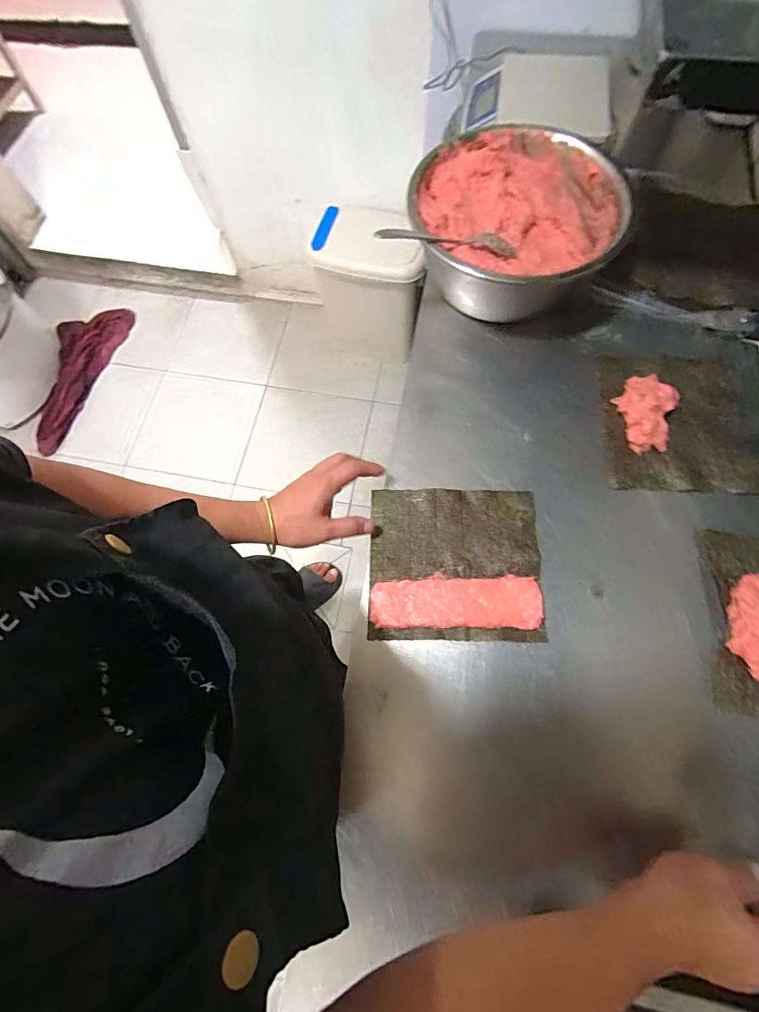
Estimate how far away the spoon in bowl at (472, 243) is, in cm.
56.1
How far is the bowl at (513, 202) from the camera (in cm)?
64.1
